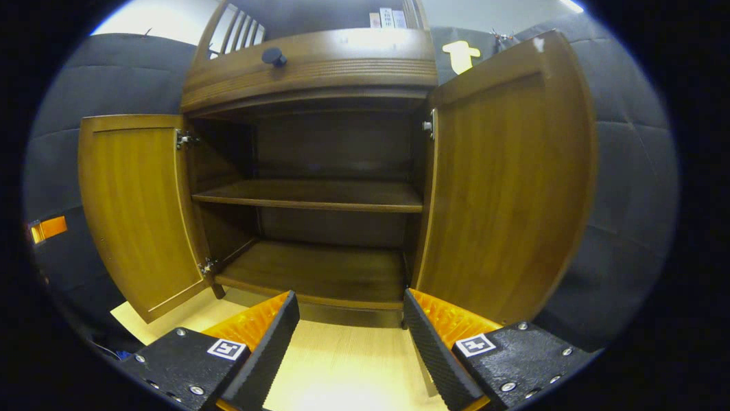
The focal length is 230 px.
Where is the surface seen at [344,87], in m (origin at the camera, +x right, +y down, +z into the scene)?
(-0.030, -0.221, 0.313)

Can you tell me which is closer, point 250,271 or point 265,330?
point 265,330

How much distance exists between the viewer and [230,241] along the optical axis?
0.559m

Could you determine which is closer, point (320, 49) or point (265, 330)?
point (265, 330)

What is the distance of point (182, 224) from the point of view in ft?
1.190

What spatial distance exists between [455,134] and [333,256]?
0.550 metres

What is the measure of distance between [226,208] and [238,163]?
0.528 ft

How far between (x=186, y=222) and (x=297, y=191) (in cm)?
28.2

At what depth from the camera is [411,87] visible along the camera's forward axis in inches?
12.06

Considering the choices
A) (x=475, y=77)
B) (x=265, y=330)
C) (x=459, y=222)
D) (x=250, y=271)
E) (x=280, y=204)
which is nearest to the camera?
(x=265, y=330)

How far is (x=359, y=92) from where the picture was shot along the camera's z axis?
319 mm

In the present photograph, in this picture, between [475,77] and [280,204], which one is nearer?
[475,77]

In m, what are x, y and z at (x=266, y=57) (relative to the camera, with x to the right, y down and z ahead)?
(-0.167, -0.292, 0.270)

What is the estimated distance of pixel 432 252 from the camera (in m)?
0.340

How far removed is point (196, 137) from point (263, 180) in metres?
0.264

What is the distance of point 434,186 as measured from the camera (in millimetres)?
330

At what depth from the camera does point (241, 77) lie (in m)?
0.304

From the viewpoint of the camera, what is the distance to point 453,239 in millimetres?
269

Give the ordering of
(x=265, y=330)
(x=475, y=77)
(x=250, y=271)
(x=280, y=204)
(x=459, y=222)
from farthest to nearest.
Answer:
(x=250, y=271) → (x=280, y=204) → (x=459, y=222) → (x=475, y=77) → (x=265, y=330)

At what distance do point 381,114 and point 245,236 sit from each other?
2.046 feet

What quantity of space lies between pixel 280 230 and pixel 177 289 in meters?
0.462

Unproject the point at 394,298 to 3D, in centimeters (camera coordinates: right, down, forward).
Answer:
(7.3, 24.8, 47.3)

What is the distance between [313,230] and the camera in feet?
2.459
